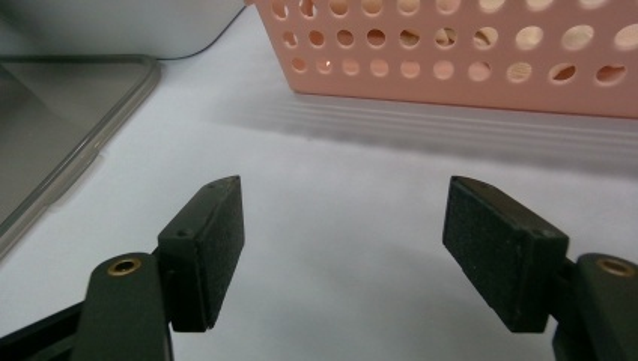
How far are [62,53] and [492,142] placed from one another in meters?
0.363

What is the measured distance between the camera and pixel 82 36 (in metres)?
0.271

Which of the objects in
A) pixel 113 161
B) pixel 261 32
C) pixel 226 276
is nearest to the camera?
pixel 226 276

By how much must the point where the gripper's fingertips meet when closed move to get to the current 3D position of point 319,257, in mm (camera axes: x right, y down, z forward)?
(-8, 23, 19)

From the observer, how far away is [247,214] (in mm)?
153

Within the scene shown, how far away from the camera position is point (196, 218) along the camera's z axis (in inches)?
2.97

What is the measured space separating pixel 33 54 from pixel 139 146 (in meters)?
0.224

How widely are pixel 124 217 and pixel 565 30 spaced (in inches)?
8.28

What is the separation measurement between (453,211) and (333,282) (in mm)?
54

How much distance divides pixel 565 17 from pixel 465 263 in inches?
3.77

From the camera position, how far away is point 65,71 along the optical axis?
29.2 centimetres

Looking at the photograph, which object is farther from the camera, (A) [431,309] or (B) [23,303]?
(B) [23,303]

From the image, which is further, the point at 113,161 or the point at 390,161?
the point at 113,161

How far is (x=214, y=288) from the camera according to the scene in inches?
2.96

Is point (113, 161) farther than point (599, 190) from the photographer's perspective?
Yes

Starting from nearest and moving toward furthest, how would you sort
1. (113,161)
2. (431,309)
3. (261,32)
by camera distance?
(431,309)
(113,161)
(261,32)

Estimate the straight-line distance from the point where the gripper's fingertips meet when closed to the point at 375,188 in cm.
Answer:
3.7

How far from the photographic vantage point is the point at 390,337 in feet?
0.354

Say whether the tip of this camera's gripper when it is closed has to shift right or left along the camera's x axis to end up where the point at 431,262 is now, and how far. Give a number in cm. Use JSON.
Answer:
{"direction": "right", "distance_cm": 3.3}

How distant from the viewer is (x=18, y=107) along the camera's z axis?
0.268 m

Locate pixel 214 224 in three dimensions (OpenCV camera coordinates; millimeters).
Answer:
(-24, 10, 77)

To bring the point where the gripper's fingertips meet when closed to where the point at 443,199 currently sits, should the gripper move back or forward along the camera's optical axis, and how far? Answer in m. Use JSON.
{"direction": "forward", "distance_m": 0.022}

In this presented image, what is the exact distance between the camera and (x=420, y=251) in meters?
0.124

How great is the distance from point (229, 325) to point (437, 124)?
12.9 centimetres

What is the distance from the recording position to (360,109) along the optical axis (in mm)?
179

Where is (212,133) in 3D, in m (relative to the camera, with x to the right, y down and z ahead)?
(-0.063, -0.029, 0.196)

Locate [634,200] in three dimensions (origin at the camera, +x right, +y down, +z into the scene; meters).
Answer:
(0.114, 0.007, 0.117)
